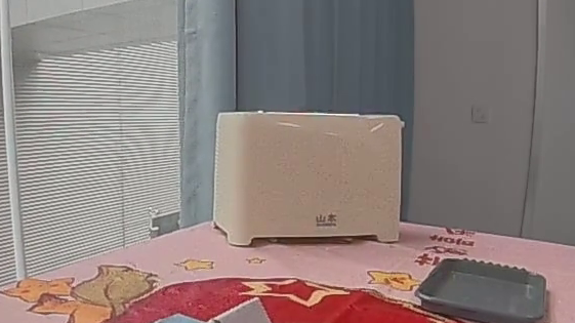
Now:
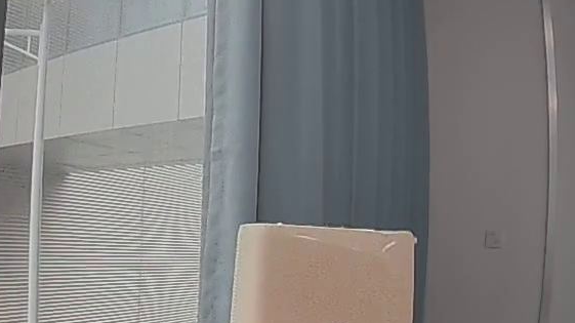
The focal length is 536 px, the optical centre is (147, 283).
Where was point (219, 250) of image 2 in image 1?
[199, 136]
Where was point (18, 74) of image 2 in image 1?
out of view
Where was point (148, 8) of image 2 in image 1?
out of view
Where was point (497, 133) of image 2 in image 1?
[484, 5]
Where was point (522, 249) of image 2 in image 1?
[509, 124]
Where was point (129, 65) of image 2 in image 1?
out of view
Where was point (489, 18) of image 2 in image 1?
out of view
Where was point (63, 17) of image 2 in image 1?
out of view
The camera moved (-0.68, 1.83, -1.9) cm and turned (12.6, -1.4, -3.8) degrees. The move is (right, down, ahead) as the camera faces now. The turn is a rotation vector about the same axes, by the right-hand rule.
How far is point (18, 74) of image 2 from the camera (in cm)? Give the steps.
Match in image 1: out of view, so can't triangulate
Depth ≈ 94.6 cm
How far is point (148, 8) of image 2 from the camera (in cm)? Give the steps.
Match in image 1: out of view, so can't triangulate
Depth ≈ 120.0 cm
